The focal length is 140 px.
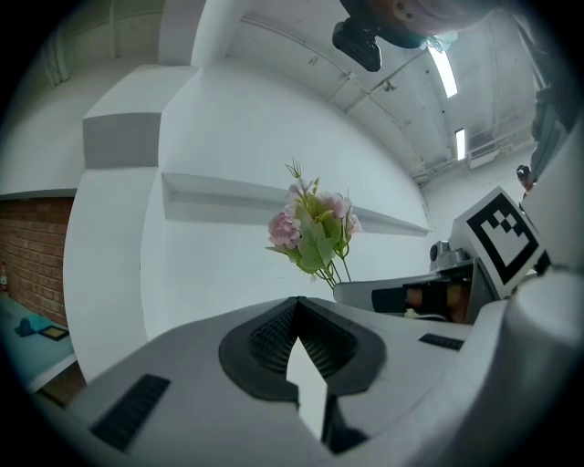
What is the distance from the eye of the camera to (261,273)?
0.545 m

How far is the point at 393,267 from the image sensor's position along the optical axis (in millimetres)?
1121

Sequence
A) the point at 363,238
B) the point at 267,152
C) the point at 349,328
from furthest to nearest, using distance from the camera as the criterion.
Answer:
the point at 363,238 → the point at 267,152 → the point at 349,328

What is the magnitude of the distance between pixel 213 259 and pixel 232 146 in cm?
46.1

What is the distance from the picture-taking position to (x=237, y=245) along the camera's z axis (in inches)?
20.40

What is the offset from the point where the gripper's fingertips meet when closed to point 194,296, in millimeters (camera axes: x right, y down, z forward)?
(-345, 171, 286)

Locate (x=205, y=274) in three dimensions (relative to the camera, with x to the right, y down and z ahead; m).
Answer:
(-0.307, 0.148, 0.435)

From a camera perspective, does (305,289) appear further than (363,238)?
No

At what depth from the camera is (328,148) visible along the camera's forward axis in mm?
852

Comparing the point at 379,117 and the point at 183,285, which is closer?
the point at 183,285

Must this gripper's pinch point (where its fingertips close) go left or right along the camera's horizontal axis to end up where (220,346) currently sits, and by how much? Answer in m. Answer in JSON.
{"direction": "left", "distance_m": 0.040}

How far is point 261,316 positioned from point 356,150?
1.415 meters

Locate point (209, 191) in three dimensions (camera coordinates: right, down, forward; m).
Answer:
(-0.327, -0.162, 0.488)

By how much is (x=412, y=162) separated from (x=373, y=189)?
2.146 m

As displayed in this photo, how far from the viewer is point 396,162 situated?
1763mm

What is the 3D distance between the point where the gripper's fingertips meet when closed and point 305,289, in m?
0.568

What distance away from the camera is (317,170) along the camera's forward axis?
722 mm

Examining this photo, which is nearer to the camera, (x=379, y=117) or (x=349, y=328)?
(x=349, y=328)

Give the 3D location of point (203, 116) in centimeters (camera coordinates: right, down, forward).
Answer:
(-39.6, -52.6, 44.7)

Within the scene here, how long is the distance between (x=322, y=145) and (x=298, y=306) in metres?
0.989

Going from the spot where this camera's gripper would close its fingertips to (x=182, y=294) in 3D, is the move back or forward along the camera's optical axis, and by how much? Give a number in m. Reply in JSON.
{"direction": "forward", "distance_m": 0.267}

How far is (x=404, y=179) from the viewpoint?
179.2cm

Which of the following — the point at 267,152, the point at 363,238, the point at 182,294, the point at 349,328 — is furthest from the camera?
the point at 363,238

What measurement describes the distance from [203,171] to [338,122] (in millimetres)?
1291

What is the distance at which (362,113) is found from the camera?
1.238 m

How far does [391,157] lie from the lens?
1.666 meters

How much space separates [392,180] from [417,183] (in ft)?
6.861
